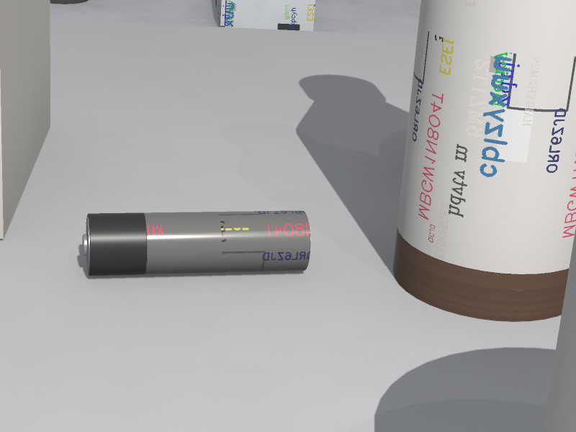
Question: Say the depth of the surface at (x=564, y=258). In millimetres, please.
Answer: Approx. 357 millimeters.

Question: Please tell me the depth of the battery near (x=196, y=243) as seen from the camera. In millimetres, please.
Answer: Approx. 365 millimeters.

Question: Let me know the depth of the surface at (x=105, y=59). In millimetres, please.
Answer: Approx. 592 millimeters.

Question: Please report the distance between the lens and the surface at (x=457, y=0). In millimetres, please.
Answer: Approx. 335 millimeters.

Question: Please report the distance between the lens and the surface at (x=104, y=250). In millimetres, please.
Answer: Approx. 360 millimeters.

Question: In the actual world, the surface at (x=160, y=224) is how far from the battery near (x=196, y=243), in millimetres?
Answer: Approx. 12 millimeters.

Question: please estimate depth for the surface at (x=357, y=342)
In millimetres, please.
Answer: Approx. 342 millimeters.

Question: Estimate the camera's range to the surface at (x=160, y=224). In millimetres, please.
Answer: Approx. 365 millimeters.

